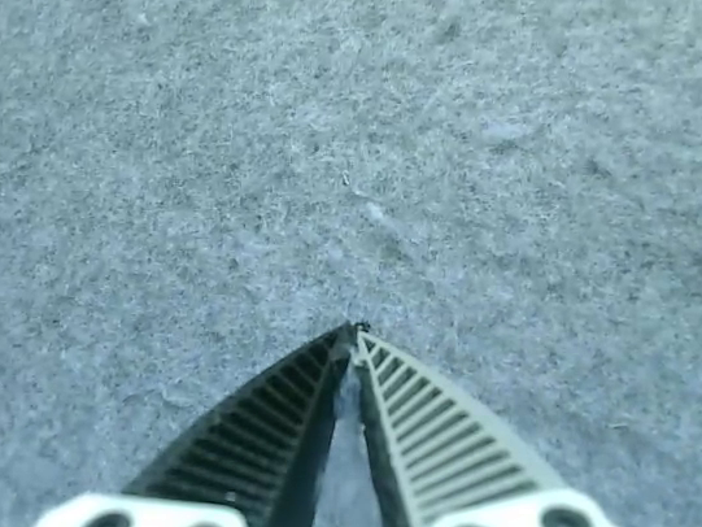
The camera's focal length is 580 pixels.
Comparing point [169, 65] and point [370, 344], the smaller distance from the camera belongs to point [370, 344].
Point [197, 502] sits 3.2 in from the camera.
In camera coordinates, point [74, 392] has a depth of 7.5 in.
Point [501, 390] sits 6.1 in from the camera.
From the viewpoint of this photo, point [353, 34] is 7.4 in away.
